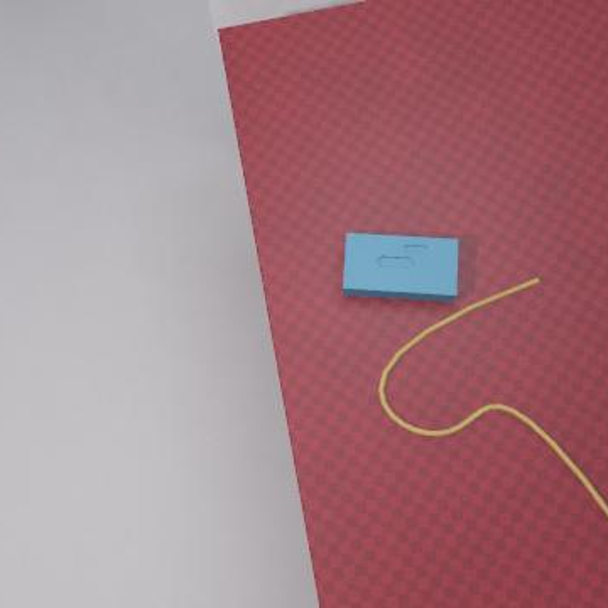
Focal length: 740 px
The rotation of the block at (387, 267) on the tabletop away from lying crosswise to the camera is 4°.
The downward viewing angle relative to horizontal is 75°.
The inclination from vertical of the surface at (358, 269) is 90°.
